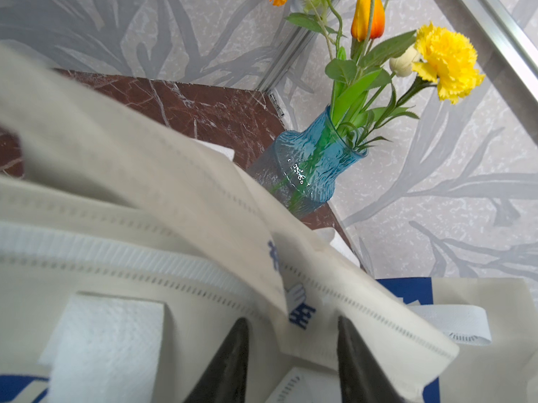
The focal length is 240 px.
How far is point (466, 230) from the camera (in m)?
0.445
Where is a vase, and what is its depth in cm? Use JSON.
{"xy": [303, 161], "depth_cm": 34.2}
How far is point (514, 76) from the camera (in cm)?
36.5
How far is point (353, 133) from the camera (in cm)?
31.9
